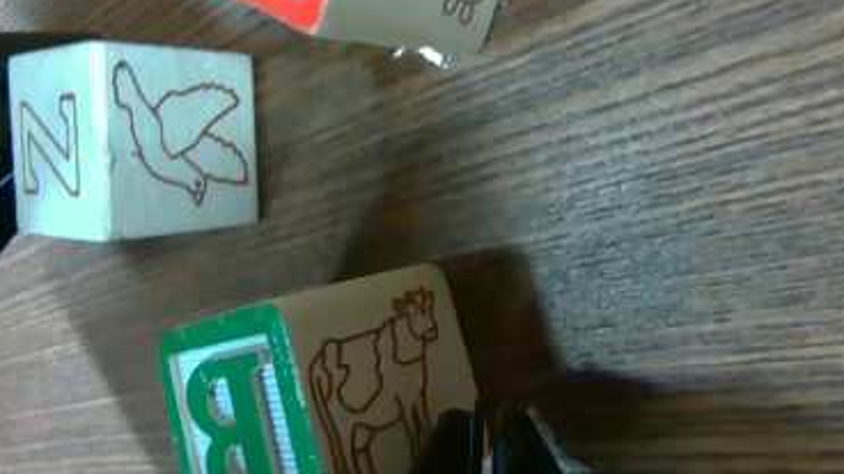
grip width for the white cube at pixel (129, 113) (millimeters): 39
